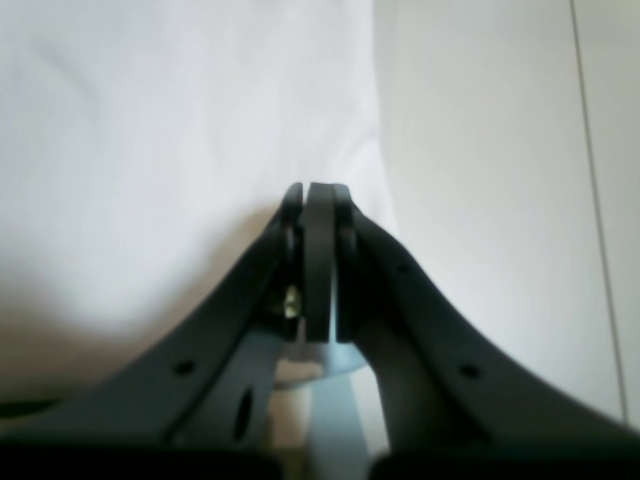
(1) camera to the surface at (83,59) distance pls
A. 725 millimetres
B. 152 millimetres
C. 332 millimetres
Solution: B
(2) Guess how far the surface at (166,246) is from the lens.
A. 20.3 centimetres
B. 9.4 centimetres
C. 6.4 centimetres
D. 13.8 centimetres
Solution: D
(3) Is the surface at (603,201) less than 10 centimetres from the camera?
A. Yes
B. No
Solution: B
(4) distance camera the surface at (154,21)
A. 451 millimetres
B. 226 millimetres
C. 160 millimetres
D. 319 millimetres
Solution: C
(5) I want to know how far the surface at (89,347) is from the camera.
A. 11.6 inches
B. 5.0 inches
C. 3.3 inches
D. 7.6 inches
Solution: B
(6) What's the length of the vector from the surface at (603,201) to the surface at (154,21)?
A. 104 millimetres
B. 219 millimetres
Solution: B
